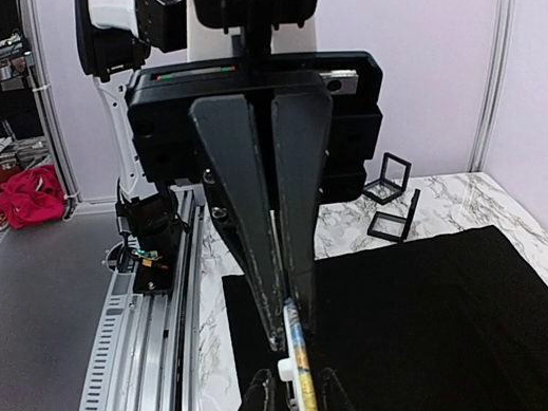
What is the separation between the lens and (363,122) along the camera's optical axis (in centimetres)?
13.9

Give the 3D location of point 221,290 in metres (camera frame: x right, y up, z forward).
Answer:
(-0.082, -0.131, 0.545)

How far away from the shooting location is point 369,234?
0.645m

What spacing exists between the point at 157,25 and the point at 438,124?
75.0cm

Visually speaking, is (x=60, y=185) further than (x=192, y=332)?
Yes

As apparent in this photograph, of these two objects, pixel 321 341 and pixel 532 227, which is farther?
pixel 532 227

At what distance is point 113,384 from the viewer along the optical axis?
415 millimetres

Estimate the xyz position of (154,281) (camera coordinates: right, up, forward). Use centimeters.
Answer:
(-19.7, -12.5, 56.4)

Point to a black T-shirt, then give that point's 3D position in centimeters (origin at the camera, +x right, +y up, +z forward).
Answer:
(458, 347), at (25.1, -19.6, 42.2)

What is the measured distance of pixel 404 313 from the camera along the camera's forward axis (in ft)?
1.584

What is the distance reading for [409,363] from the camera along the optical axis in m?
0.411

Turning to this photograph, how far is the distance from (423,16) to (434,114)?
0.774 ft

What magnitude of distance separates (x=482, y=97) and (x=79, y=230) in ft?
3.244

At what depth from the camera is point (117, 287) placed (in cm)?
56.8

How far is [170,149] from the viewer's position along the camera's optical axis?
131 millimetres

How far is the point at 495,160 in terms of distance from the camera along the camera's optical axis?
0.784 meters

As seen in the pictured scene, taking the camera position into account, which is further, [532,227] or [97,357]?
[532,227]

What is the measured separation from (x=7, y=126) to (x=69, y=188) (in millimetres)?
784

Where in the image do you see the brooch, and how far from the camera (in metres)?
(300,362), 0.077 metres
